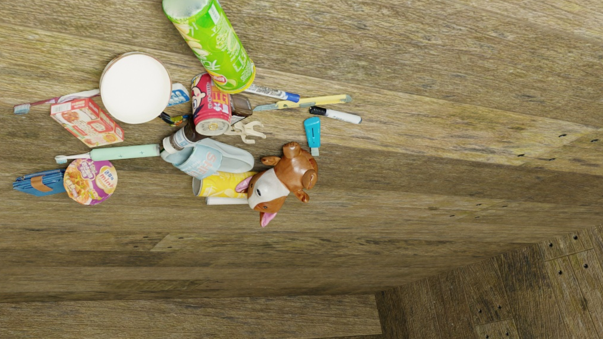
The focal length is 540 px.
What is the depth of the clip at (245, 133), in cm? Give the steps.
Opposite edges: (224, 134), (263, 133)
Real span parallel to the image plane ≈ 7.9 cm
Span in pixels = √((263 - 224)² + (134 - 133)²) = 39 px
Depth = focal length · real span / span in pixels = 540 · 7.9 / 39 = 109.4 cm
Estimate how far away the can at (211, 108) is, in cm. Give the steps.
Opposite edges: (207, 72), (213, 135)
Real span parallel to the image plane ≈ 11.0 cm
Span in pixels = √((213 - 207)² + (135 - 72)²) = 63 px
Depth = focal length · real span / span in pixels = 540 · 11.0 / 63 = 94.3 cm
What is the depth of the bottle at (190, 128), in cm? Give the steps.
Opposite edges: (162, 145), (250, 101)
Real span parallel to the image plane ≈ 18.7 cm
Span in pixels = √((250 - 162)² + (145 - 101)²) = 98 px
Depth = focal length · real span / span in pixels = 540 · 18.7 / 98 = 103.0 cm
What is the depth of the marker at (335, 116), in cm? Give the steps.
Opposite edges: (308, 108), (361, 120)
Real span parallel to the image plane ≈ 11.1 cm
Span in pixels = √((361 - 308)² + (120 - 108)²) = 54 px
Depth = focal length · real span / span in pixels = 540 · 11.1 / 54 = 111.0 cm
